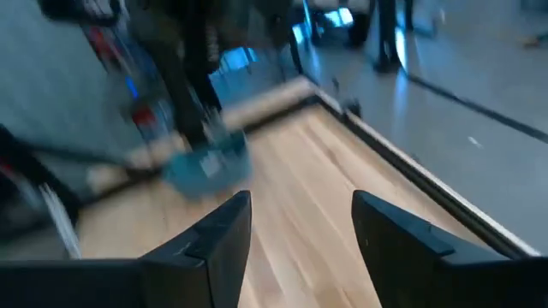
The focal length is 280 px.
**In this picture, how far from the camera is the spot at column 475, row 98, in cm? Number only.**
195

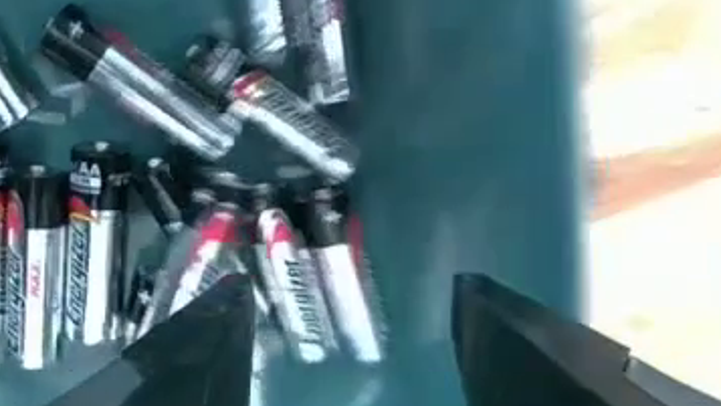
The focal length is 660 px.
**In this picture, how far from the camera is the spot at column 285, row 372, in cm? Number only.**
18

